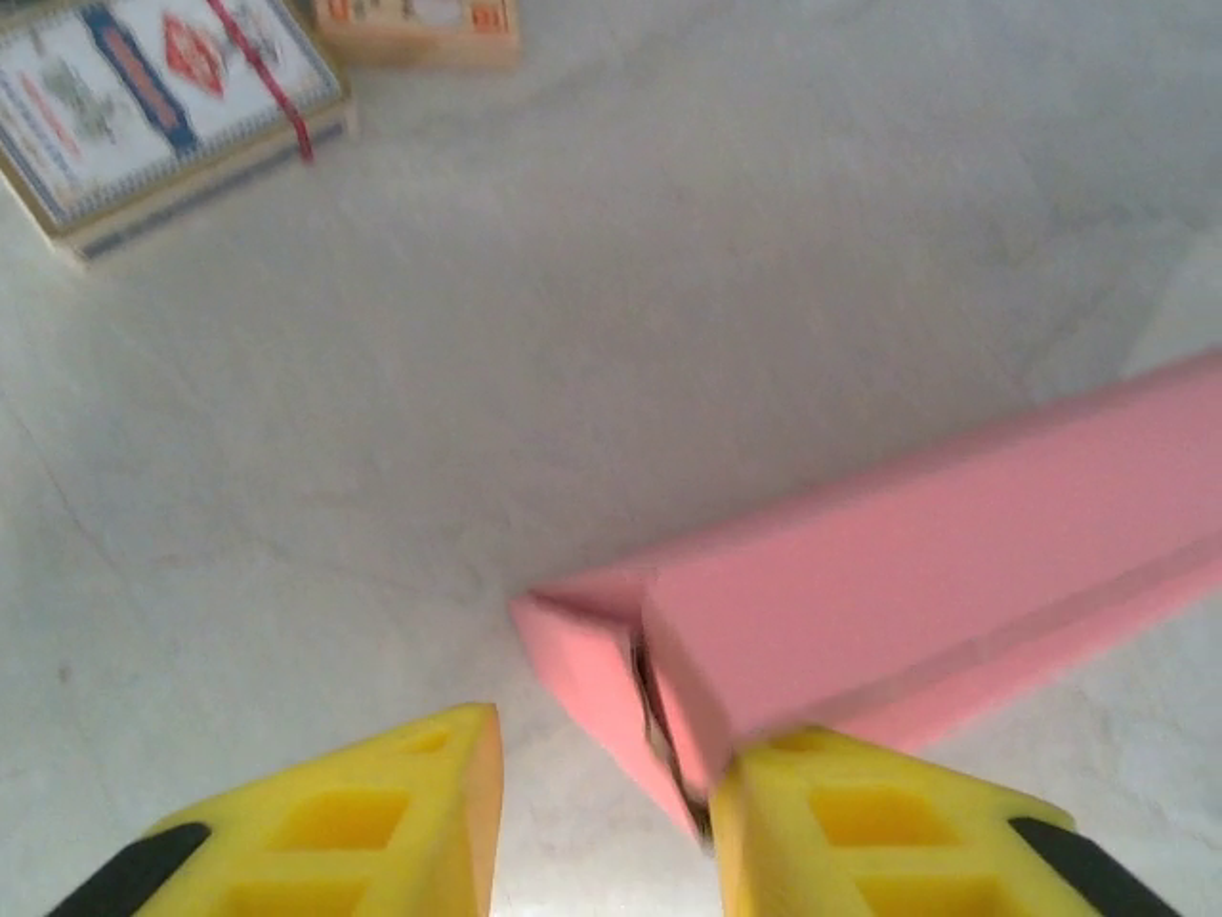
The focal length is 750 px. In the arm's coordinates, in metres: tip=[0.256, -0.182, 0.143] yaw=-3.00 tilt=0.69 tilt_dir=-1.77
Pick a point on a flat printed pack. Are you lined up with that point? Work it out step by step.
Flat printed pack: pixel (172, 94)
Spot straight below the gripper: (486, 667)
Error right in the image ≈ -0.088 m
Error up in the image ≈ 0.152 m
Image right, in the arm's axes = (cos(yaw), sin(yaw)) = (cos(-3.00), sin(-3.00)) = (-0.990, -0.141)
Image up, in the arm's axes = (-sin(yaw), cos(yaw)) = (0.141, -0.990)
Move = error right × image right + error up × image up = -0.088 × (-0.990, -0.141) + 0.152 × (0.141, -0.990) = (0.109, -0.138) m
Goal = tip + move = (0.256, -0.182) + (0.109, -0.138) = (0.365, -0.320) m
Distance to move = √(0.109² + (-0.138)²) = 0.176 m
Lined up (within 0.02 m)? 0.176 ≥ 0.02, so no
